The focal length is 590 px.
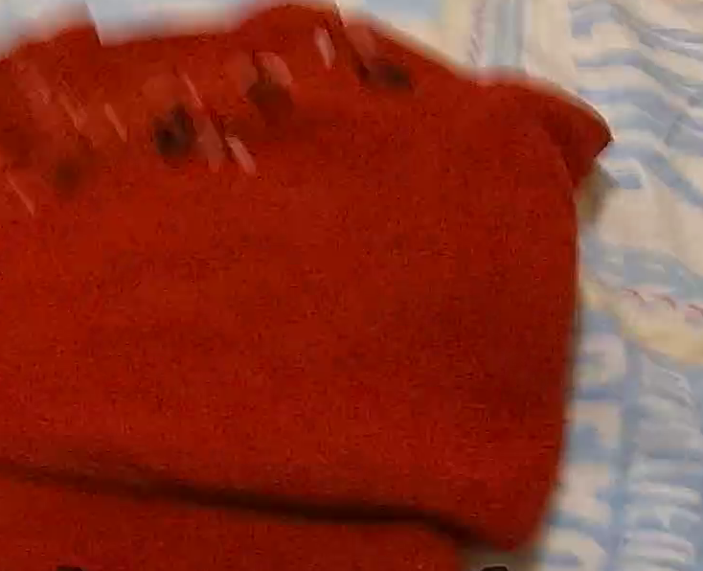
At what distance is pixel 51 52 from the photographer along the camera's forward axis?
11.04 inches

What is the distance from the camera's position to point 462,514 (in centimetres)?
12.1

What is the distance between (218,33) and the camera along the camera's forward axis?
26.1 cm

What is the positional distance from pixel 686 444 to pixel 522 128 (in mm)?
112

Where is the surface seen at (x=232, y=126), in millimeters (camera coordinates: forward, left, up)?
(216, 43, 62)

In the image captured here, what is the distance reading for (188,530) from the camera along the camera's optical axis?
125mm

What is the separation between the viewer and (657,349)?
169 mm

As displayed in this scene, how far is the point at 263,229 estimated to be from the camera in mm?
181

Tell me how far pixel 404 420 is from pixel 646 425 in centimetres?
7.6

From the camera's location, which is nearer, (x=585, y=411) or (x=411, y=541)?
(x=411, y=541)

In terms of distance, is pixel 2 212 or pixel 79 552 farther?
pixel 2 212

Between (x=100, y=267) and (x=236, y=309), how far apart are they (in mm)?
53

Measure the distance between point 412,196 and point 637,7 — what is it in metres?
0.26

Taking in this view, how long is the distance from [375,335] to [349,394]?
0.71 inches

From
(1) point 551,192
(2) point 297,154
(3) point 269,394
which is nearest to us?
(3) point 269,394

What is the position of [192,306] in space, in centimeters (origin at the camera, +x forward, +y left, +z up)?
(16.4, 4.5, -0.5)

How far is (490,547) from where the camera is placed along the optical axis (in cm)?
12.6

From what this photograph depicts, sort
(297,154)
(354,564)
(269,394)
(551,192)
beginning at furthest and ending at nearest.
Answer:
(297,154)
(551,192)
(269,394)
(354,564)

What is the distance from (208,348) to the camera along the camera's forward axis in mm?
153

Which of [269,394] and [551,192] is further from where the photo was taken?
[551,192]

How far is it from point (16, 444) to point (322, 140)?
0.457ft

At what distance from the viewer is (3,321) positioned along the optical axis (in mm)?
166

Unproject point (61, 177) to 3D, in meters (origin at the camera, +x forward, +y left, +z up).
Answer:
(0.217, 0.115, 0.049)
